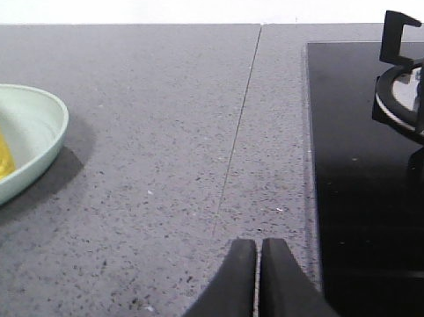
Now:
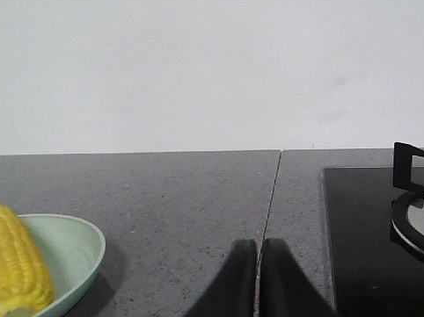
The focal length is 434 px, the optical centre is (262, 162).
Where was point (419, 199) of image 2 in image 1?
[405, 74]
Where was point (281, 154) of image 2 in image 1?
[261, 28]
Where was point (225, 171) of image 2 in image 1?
[200, 45]
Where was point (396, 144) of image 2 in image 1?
[387, 12]
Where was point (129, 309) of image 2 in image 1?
[99, 181]
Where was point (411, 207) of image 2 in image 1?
[396, 83]
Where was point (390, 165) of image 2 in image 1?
[378, 39]
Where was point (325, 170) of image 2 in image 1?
[308, 45]
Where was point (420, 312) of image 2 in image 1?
[398, 182]
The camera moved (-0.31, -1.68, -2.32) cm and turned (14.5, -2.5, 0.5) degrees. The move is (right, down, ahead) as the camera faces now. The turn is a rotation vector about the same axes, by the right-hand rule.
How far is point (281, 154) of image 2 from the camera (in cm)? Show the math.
Same point in image 1: (261, 28)
Lens distortion: small
Corrected for the turn = (261, 28) rotated by (-14.5, 2.5, -0.5) degrees = (279, 142)
Disparity in y = 142 - 154 = -12 px
Pixels from centre = 142 - 162 = -20 px
Depth = (focal length * move down - pixels from centre * move ahead) / disparity = (434 * (-1.68) - (-20) * (-2.32)) / (-12) = (-729.12 - 46.4) / (-12) = -775.52 / (-12) = 64.6 cm
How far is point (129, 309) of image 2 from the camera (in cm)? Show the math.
Same point in image 1: (99, 181)
Lens distortion: small
Corrected for the turn = (99, 181) rotated by (-14.5, 2.5, -0.5) degrees = (114, 295)
Disparity in x = 114 - 129 = -15 px
Pixels from centre = 114 - 262 = -148 px
Depth = (focal length * move right - pixels from centre * move ahead) / disparity = (434 * (-0.31) - (-148) * (-2.32)) / (-15) = (-134.54 - 343.36) / (-15) = -477.9 / (-15) = 31.9 cm
